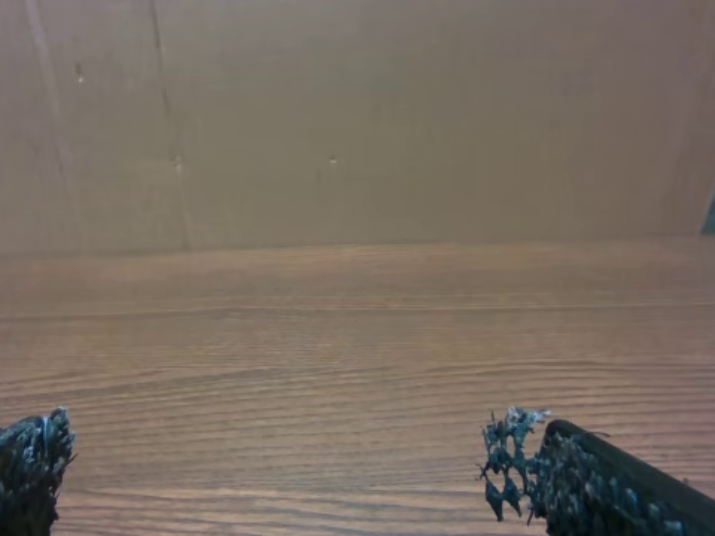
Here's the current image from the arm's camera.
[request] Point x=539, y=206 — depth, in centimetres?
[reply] 62.6
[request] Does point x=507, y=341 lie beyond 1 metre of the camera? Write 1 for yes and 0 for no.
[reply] 0
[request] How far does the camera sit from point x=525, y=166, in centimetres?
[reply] 60.2
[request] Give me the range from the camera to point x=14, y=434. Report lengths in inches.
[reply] 2.9
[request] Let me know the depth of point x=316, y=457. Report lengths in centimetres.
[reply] 31.6
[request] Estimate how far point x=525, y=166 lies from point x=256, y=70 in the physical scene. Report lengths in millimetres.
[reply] 336
